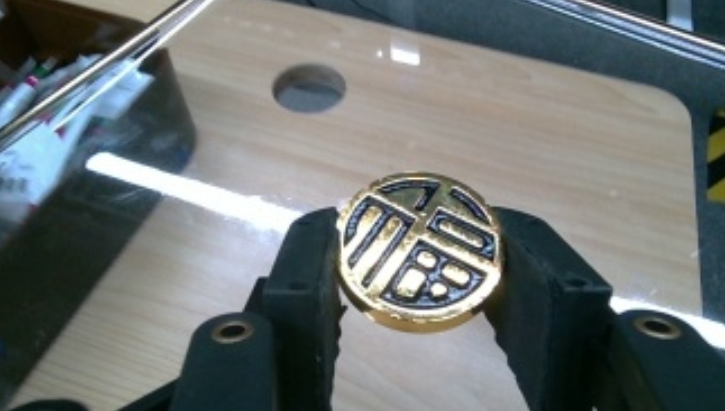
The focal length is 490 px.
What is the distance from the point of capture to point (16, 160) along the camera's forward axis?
242 mm

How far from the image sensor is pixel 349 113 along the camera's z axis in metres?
0.321

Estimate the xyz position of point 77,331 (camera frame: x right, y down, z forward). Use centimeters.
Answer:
(-13.6, 6.0, 23.4)

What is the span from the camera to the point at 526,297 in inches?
3.17

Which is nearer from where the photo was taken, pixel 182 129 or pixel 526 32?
pixel 182 129

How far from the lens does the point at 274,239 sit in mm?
265

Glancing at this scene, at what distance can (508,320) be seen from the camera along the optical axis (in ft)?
0.285

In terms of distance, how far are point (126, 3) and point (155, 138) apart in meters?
0.187

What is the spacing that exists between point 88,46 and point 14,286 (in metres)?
0.164

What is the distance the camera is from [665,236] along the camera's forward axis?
269 millimetres

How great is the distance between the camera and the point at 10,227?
202mm

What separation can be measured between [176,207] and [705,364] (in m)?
0.263

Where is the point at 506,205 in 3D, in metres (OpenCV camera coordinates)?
(0.083, 0.000, 0.281)

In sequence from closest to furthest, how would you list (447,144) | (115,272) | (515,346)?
(515,346)
(115,272)
(447,144)

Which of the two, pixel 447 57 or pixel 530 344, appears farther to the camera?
pixel 447 57

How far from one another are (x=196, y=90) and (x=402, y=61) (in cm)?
14.5

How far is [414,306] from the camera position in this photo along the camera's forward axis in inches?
3.34

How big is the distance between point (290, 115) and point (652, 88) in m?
0.253

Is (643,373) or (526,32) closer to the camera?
(643,373)

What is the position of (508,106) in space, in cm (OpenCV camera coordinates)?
(9.8, -6.7, 32.7)

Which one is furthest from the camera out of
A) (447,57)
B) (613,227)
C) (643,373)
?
(447,57)

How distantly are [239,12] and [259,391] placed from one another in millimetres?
380

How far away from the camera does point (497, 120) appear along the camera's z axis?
321 millimetres
